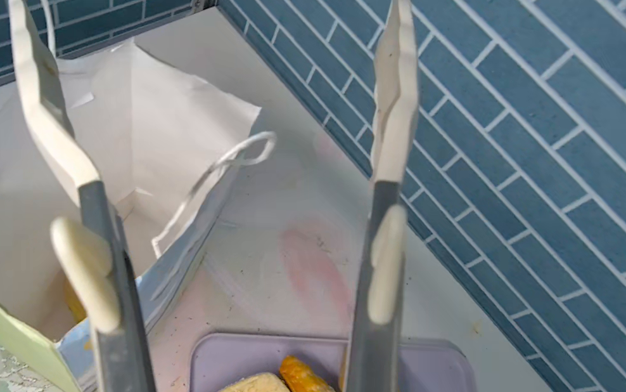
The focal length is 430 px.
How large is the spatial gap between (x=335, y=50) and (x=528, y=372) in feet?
1.695

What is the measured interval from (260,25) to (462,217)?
43.5 cm

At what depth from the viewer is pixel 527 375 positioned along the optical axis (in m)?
0.643

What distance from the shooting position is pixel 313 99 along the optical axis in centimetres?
74.3

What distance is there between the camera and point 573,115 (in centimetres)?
51.6

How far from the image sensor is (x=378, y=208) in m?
0.093

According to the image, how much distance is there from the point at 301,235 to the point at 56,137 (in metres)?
0.526

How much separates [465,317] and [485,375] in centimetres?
7.7

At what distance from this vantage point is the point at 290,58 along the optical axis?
741mm

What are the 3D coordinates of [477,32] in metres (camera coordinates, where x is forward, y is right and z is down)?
(0.547, 0.181, -0.170)

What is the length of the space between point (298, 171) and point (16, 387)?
1.474ft

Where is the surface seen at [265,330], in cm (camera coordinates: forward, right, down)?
(52.3, -6.1, 16.0)

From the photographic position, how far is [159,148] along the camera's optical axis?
0.368 metres

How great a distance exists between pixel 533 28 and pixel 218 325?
46.0 cm

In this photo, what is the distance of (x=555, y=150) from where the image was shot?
1.767 feet

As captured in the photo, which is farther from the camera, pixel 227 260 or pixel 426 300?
pixel 426 300

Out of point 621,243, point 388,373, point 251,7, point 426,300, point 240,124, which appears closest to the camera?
point 388,373

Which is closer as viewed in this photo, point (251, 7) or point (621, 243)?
point (621, 243)

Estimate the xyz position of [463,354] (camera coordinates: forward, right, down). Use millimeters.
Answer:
(617, 204, 209)

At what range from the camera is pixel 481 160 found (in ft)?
1.966

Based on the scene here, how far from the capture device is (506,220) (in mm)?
609

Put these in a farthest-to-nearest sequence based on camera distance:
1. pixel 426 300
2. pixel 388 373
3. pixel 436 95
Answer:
pixel 426 300, pixel 436 95, pixel 388 373

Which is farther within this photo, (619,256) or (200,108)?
(619,256)
